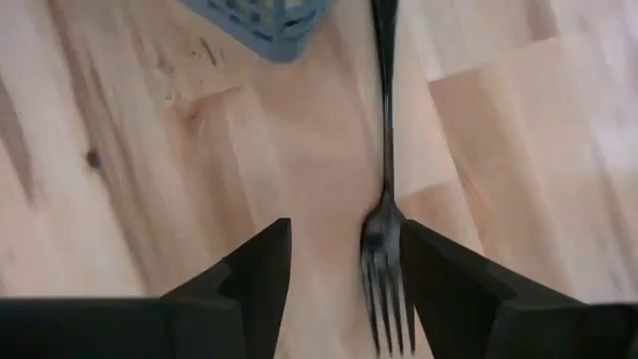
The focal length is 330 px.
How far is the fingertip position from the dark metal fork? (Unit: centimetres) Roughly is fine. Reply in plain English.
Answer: roughly 6 cm
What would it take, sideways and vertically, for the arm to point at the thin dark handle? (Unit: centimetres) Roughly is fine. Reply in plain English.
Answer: You'd go 3 cm to the right and 5 cm up.
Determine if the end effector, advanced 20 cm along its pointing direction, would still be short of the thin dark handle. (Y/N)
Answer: N
